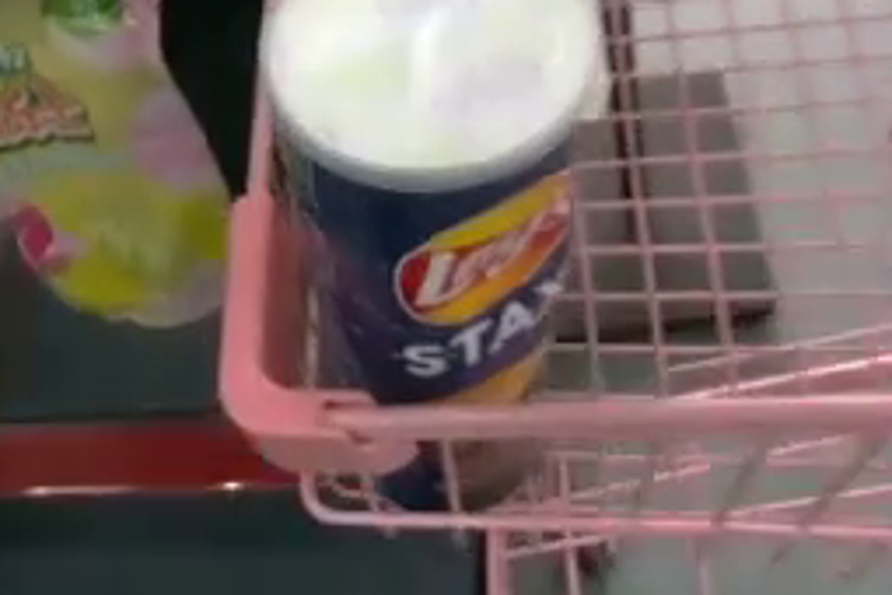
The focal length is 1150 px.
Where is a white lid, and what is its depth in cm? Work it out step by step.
Position in the image: (432, 22)
Edge pixels: (264, 52), (596, 52)
Size in the image = 596 − 264 = 332 px
Physical size ≈ 6.7 cm
Depth = focal length × physical size / size in the image = 1150 × 6.7 / 332 = 23.2 cm
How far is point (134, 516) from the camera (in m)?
0.998
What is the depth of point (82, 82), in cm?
48.1
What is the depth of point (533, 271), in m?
0.275
